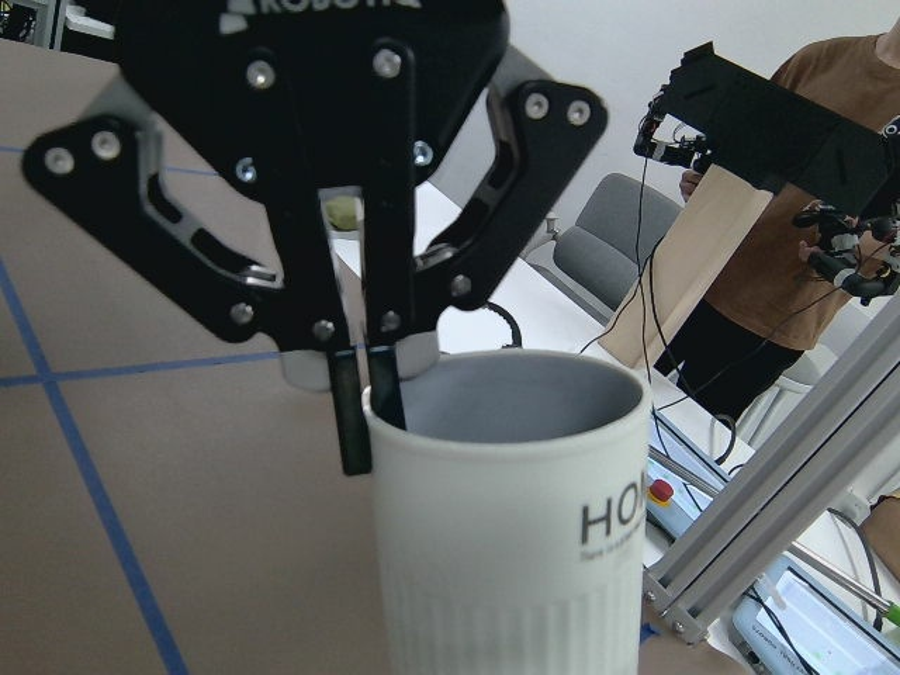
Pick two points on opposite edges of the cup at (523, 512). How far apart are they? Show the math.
True size ≈ 7.5 cm
Edge pixels: (374, 512), (644, 512)
Size in pixels = 644 − 374 = 270 px
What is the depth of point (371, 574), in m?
0.48
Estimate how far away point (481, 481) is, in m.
0.15
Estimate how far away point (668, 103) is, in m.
1.17
